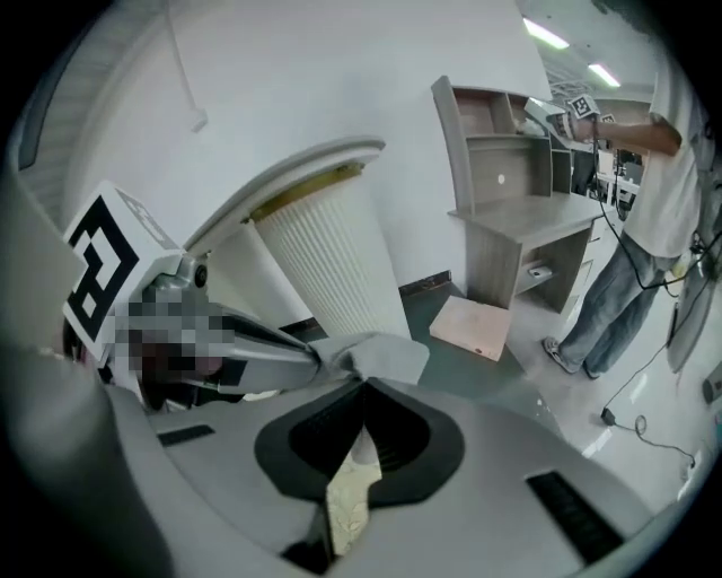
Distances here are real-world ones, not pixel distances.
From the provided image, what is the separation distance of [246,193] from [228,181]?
700mm

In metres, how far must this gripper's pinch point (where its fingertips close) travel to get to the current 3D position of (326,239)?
0.27

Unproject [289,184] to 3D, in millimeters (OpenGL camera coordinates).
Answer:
(-104, 146, -201)

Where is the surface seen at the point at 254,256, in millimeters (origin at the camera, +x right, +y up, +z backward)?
(-586, 179, -804)

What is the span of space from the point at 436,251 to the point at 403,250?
0.640 ft

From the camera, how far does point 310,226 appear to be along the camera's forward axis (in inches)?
11.50

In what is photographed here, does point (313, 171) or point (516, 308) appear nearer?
point (313, 171)

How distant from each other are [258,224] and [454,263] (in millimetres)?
992

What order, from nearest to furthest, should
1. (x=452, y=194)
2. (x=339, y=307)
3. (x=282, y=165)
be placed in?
(x=282, y=165) < (x=339, y=307) < (x=452, y=194)

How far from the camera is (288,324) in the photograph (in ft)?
3.53

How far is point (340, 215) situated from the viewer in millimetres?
299

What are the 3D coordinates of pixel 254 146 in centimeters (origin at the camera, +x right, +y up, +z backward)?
(-46.4, 60.7, -51.1)

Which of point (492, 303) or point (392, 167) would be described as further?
point (492, 303)

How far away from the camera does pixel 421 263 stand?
92.7 centimetres

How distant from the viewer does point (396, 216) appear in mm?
773

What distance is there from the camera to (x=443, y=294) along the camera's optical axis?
3.120 feet

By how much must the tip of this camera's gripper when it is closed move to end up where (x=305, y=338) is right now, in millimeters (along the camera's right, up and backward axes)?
(-381, -257, -946)

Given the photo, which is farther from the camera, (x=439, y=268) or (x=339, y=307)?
(x=439, y=268)

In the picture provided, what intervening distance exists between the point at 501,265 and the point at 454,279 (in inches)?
15.17

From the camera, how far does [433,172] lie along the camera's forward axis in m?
0.67

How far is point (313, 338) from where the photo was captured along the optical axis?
1034 millimetres

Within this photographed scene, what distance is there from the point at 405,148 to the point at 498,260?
63.9 centimetres

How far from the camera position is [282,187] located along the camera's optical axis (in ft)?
0.67

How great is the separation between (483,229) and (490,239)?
60 mm

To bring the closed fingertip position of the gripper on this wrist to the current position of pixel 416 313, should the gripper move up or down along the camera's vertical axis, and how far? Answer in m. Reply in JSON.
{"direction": "down", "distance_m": 0.072}

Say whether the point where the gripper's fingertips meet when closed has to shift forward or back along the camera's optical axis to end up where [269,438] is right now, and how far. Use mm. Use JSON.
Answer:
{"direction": "back", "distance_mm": 66}

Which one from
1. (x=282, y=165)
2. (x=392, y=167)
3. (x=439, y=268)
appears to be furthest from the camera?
(x=439, y=268)
